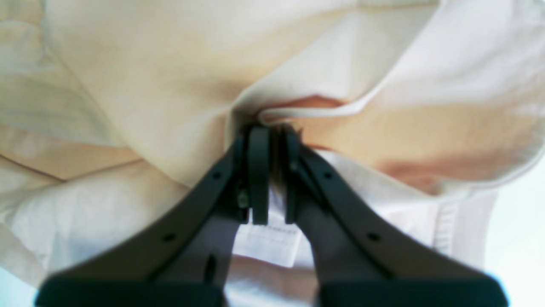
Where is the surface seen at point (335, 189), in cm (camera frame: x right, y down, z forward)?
(2.1, 1.2, 7.8)

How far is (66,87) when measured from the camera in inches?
5.24

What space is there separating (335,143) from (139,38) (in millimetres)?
120

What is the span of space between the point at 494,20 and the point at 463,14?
0.016 meters

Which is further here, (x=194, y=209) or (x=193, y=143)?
(x=193, y=143)

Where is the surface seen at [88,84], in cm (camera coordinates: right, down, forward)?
(-10.3, -3.8, 12.9)

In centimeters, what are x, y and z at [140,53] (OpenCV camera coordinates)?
(-7.1, -5.4, 12.5)

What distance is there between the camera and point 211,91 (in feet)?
0.425

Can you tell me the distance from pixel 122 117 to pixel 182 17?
0.064 meters

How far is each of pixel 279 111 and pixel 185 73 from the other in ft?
0.183

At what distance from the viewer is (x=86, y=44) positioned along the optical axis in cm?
12.5

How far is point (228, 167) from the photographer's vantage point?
0.295 ft

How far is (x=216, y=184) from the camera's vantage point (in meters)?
0.081

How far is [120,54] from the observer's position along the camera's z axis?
0.413 ft

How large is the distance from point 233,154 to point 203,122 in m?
0.044

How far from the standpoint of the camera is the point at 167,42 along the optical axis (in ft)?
0.405

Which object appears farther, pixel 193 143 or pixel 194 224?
pixel 193 143

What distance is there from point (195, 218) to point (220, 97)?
0.081 m

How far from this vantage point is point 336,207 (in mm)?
70

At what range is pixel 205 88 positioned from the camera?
130mm
